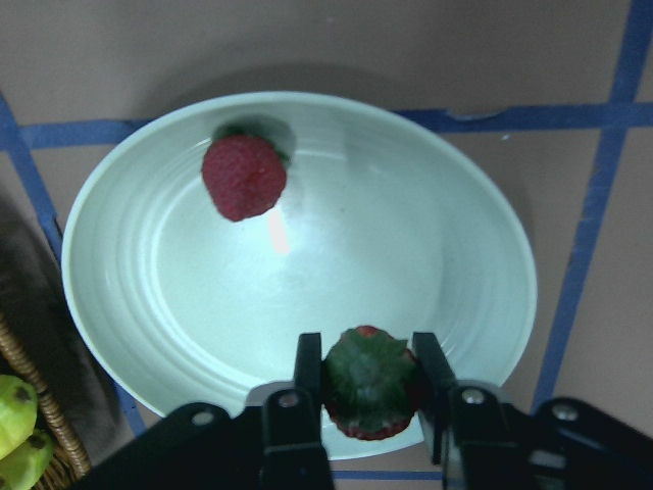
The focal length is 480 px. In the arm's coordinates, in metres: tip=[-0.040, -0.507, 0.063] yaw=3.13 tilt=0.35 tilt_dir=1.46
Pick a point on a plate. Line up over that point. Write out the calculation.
Plate: at (389, 234)
Going straight down, the gripper lands at: (368, 359)
Offset right in the picture ~ 0.009 m
Offset up in the picture ~ 0.014 m
Picture right, in the arm's axes = (cos(yaw), sin(yaw)) = (cos(3.13), sin(3.13)) = (-1.000, 0.012)
Picture up, in the arm's axes = (-sin(yaw), cos(yaw)) = (-0.012, -1.000)
Move = offset right * picture right + offset up * picture up = 0.009 * (-1.000, 0.012) + 0.014 * (-0.012, -1.000) = (-0.009, -0.014) m
Target = tip + move = (-0.040, -0.507) + (-0.009, -0.014) = (-0.049, -0.521) m
Distance to move = sqrt((-0.009)**2 + (-0.014)**2) = 0.017 m
Lined up to begin with (within 0.02 m)? 0.017 < 0.02, so yes
